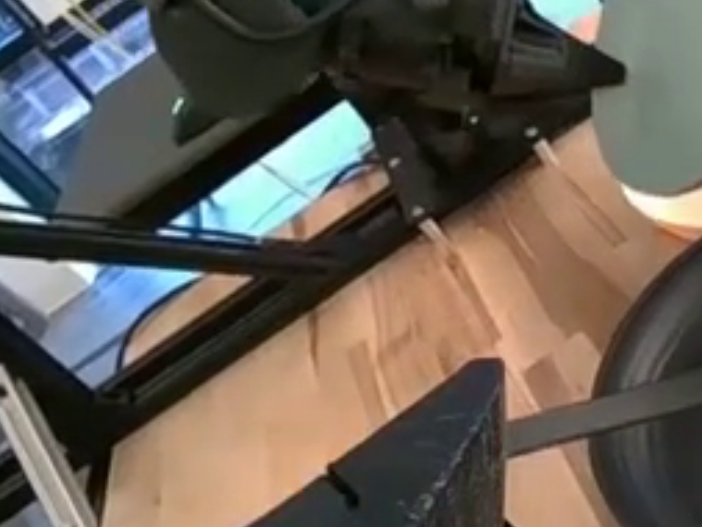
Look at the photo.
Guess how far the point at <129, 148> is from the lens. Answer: The camera is 118.8 cm from the point at <129, 148>.
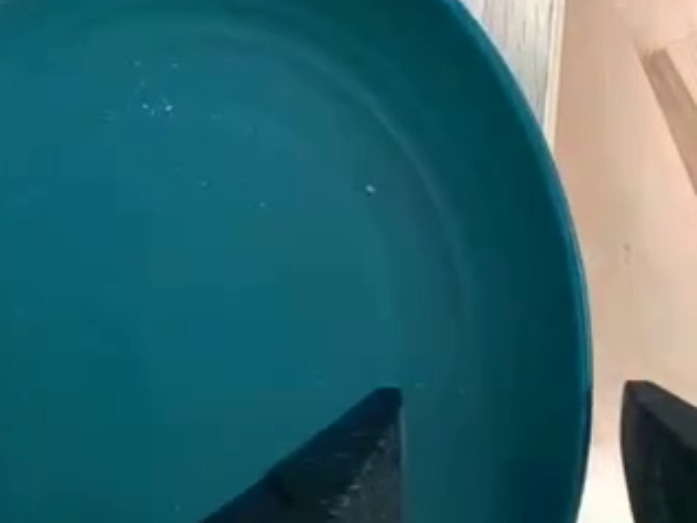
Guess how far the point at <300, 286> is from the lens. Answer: The camera is 15.4 cm from the point at <300, 286>.
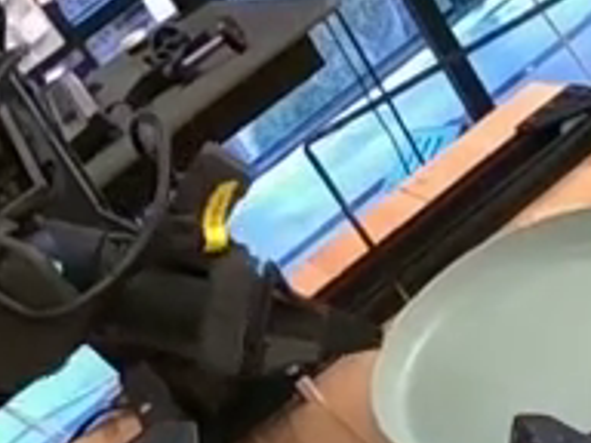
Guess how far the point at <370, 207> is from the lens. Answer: The camera is 91.3 cm from the point at <370, 207>.
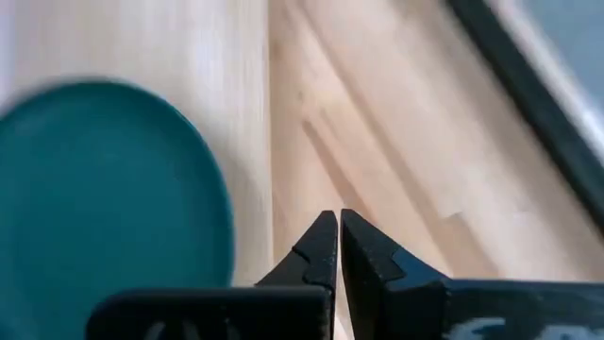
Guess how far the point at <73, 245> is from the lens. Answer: The camera is 19.0 cm from the point at <73, 245>.
